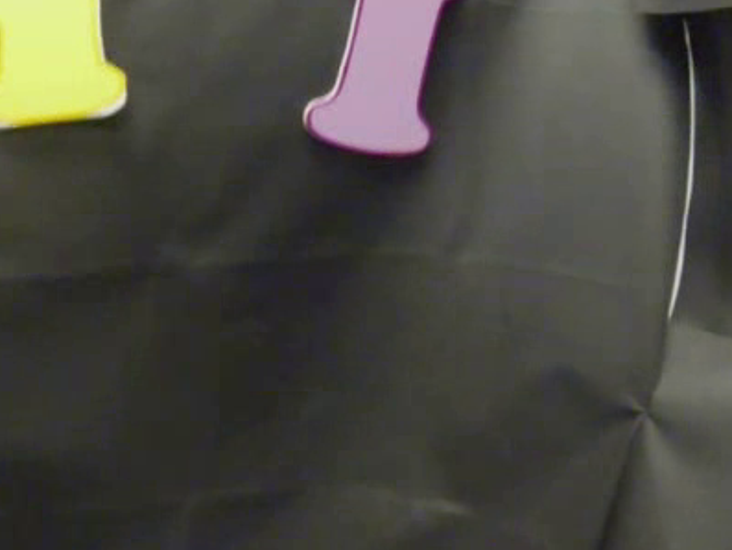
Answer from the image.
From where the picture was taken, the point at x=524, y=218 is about 65.9 centimeters away.
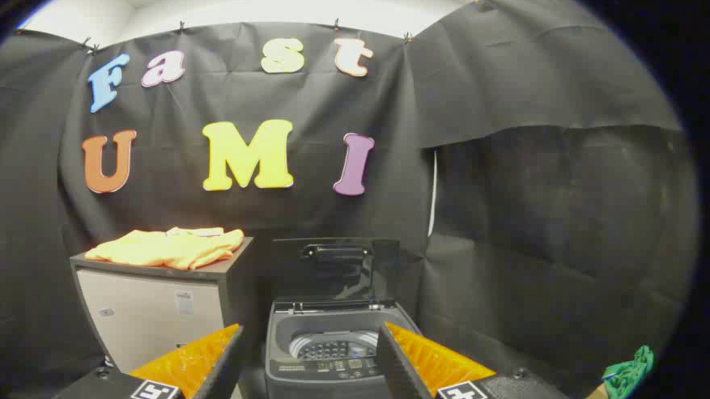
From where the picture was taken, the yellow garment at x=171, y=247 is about 42.5 centimeters away.
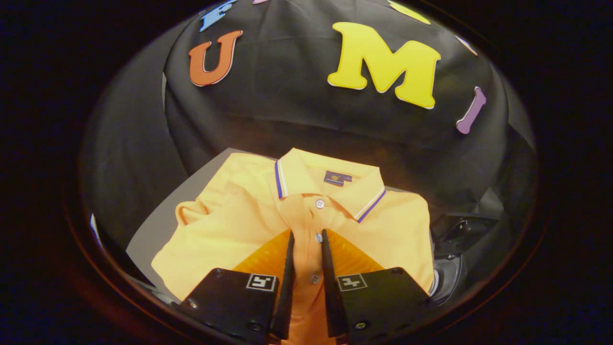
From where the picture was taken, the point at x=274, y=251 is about 10.2 centimeters away.
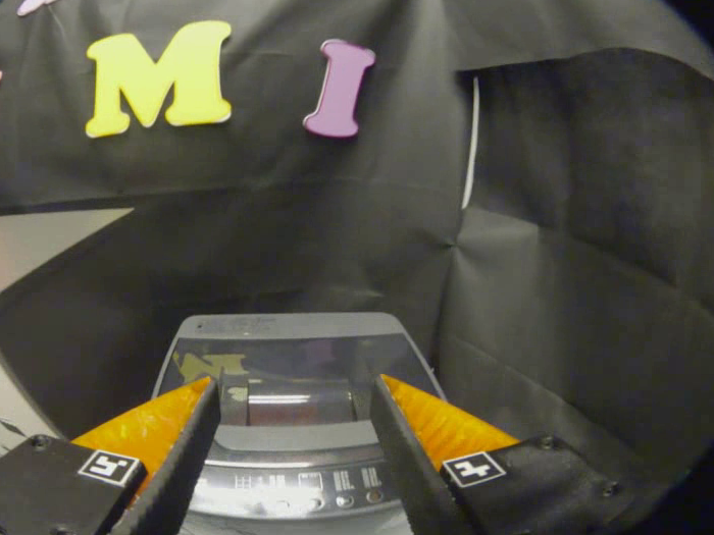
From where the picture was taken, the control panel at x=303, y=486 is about 26.3 centimeters away.
